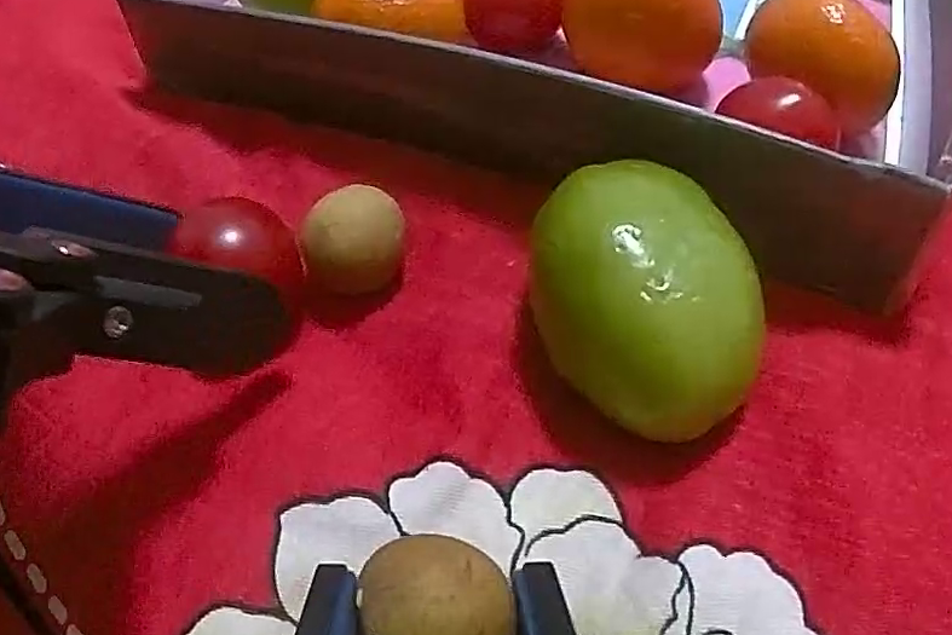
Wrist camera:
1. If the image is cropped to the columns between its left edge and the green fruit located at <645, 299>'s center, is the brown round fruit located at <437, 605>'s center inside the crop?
yes
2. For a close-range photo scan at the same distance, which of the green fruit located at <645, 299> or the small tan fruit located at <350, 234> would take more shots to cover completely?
the green fruit
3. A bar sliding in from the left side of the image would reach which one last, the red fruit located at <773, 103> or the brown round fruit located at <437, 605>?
the red fruit
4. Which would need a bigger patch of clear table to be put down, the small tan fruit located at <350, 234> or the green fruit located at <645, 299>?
the green fruit
